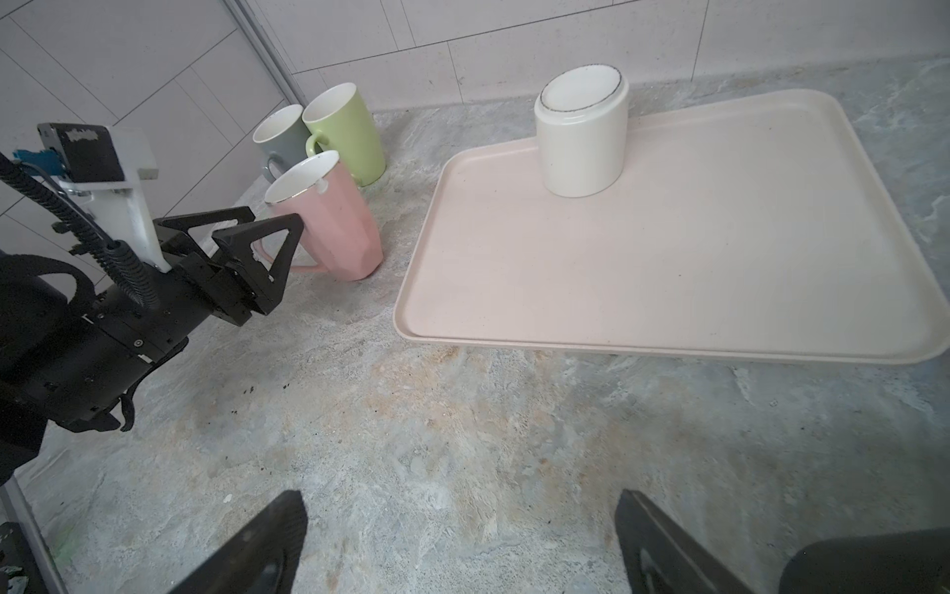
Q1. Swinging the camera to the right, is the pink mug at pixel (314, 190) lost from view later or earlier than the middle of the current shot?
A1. Earlier.

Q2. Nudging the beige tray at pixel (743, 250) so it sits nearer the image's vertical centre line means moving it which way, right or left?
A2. Left.

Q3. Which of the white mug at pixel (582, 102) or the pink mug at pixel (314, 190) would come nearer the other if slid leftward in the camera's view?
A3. The white mug.

